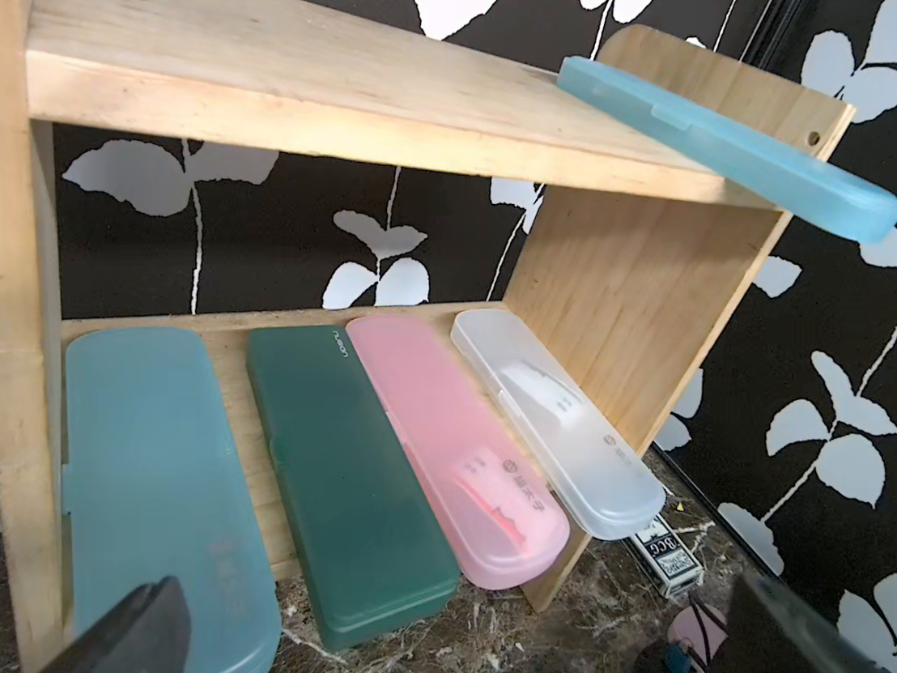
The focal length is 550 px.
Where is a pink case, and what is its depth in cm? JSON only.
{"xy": [492, 503], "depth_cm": 32.2}
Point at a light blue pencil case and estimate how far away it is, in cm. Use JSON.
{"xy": [805, 185], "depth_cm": 25.7}
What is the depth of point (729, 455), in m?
0.818
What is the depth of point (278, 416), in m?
0.316
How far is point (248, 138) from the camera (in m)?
0.154
